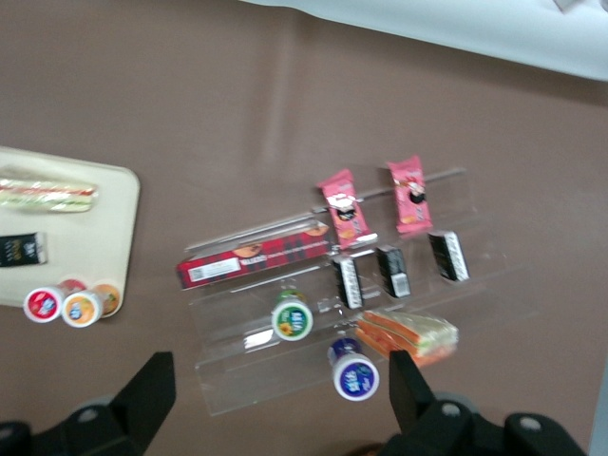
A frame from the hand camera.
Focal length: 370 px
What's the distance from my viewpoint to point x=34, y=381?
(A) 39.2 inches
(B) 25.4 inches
B
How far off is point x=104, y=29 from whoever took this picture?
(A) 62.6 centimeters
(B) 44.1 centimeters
A
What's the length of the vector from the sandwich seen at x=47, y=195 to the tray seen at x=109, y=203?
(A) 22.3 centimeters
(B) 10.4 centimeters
B
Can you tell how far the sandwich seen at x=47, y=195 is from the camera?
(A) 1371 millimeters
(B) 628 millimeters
B
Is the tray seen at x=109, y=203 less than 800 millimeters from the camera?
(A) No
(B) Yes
B
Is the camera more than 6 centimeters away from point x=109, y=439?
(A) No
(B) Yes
B
